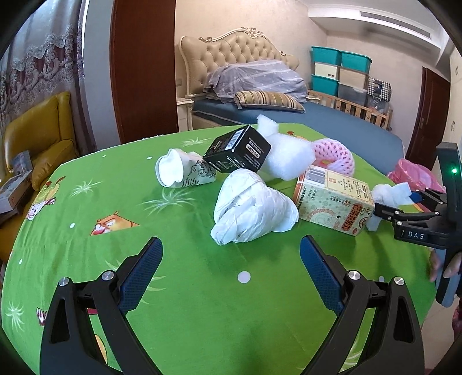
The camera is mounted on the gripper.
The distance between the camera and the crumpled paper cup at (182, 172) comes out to 8.3 in.
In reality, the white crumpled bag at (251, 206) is 2.8 in wide.
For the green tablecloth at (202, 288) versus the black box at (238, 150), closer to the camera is the green tablecloth.
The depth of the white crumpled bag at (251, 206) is 6.0 in.
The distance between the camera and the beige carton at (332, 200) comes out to 6.8 in.
